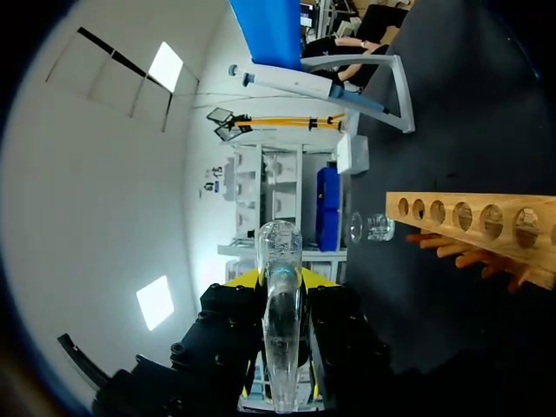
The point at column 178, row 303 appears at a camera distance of 2.19 meters.
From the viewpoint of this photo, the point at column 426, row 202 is 0.13 meters away.
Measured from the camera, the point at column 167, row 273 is 2.05 meters away.
